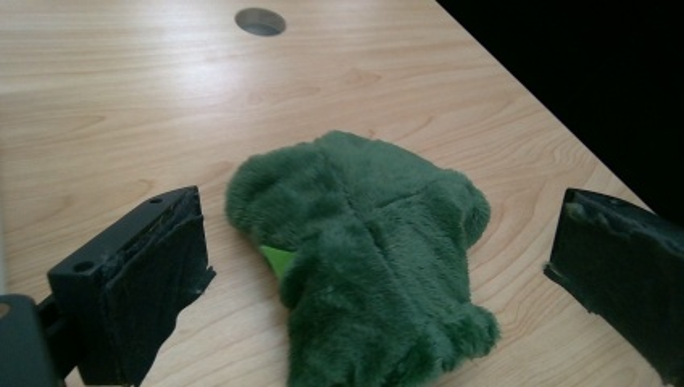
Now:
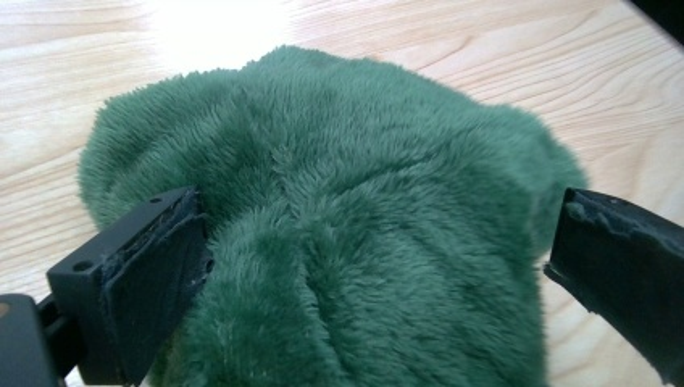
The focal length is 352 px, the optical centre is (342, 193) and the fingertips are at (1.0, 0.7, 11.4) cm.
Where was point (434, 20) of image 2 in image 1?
[407, 106]
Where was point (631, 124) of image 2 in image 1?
[532, 175]
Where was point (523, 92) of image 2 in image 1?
[465, 154]
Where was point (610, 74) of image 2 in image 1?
[520, 143]
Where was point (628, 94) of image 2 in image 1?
[531, 156]
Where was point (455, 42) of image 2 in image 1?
[422, 121]
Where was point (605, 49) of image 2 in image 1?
[518, 126]
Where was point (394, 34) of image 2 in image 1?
[383, 115]
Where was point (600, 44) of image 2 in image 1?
[515, 123]
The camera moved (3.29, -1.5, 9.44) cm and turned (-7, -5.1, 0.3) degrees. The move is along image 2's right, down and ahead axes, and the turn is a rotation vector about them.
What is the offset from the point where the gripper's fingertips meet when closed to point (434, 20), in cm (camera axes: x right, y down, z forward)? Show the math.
In image 1: (407, 106)
Lens distortion: small
With the camera's turn undone = (407, 106) rotated by (7, 5.1, -0.3) degrees = (443, 56)
Parallax in y = 56 - 20 = 36 px
Pixels from centre = 56 - 193 = -137 px
Depth = (focal length * move down - pixels from centre * move ahead) / parallax = (352 * (-1.5) - (-137) * 9.44) / 36 = (-528 - (-1293.28)) / 36 = 765.28 / 36 = 21.3 cm
Right of the camera: about 5.6 cm
Down from the camera: about -10.7 cm
From the fingertips = (right, down, depth) - fingertips = (5.6, -10.7, 21.3) - (1.0, 0.7, 11.4) = (4.6, -11.4, 9.9) cm
If I closed now, would that point be between the fingertips? no
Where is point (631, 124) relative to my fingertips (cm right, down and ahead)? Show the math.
In image 1: (532, 175)
Lens distortion: small
With the camera's turn undone = (532, 175) rotated by (7, 5.1, -0.3) degrees = (578, 128)
Parallax in x = 578 - 631 = -53 px
Pixels from centre = 578 - 342 = 236 px
Depth = (focal length * move right - pixels from centre * move ahead) / parallax = (352 * 3.29 - 236 * 9.44) / (-53) = (1158.08 - 2227.84) / (-53) = -1069.76 / (-53) = 20.2 cm
Right of the camera: about 16.8 cm
Down from the camera: about -4.0 cm
From the fingertips = (right, down, depth) - fingertips = (16.8, -4.0, 20.2) - (1.0, 0.7, 11.4) = (15.8, -4.7, 8.8) cm
If I closed now, would that point be between the fingertips? no
